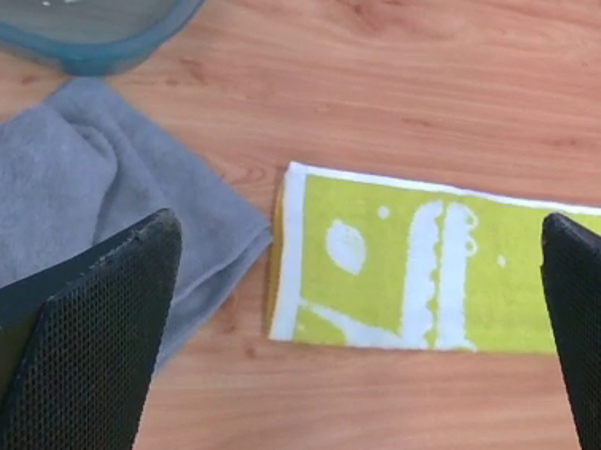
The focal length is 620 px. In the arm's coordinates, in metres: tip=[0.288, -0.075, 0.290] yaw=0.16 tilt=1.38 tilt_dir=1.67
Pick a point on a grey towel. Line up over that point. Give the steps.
Grey towel: at (78, 166)
Where the gripper would land: (226, 391)
Gap right in the picture ~ -0.099 m
Gap up in the picture ~ 0.101 m
Picture right, in the arm's axes = (cos(yaw), sin(yaw)) = (cos(0.16), sin(0.16)) = (0.987, 0.159)
Picture up, in the arm's axes = (-sin(yaw), cos(yaw)) = (-0.159, 0.987)
Move = gap right * picture right + gap up * picture up = -0.099 * (0.987, 0.159) + 0.101 * (-0.159, 0.987) = (-0.114, 0.084) m
Goal = tip + move = (0.288, -0.075) + (-0.114, 0.084) = (0.174, 0.009) m
Distance to move = sqrt((-0.114)**2 + 0.084**2) = 0.142 m
Lined up to begin with (within 0.02 m)? 0.142 >= 0.02, so no
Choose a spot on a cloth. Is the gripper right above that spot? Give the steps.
Cloth: at (387, 261)
Where the gripper would land: (226, 391)
Gap right in the picture ~ 0.104 m
Gap up in the picture ~ 0.093 m
Picture right, in the arm's axes = (cos(yaw), sin(yaw)) = (cos(0.16), sin(0.16)) = (0.987, 0.159)
Picture up, in the arm's axes = (-sin(yaw), cos(yaw)) = (-0.159, 0.987)
Move = gap right * picture right + gap up * picture up = 0.104 * (0.987, 0.159) + 0.093 * (-0.159, 0.987) = (0.088, 0.108) m
Goal = tip + move = (0.288, -0.075) + (0.088, 0.108) = (0.376, 0.033) m
Distance to move = sqrt(0.088**2 + 0.108**2) = 0.139 m
Lined up (within 0.02 m)? 0.139 >= 0.02, so no
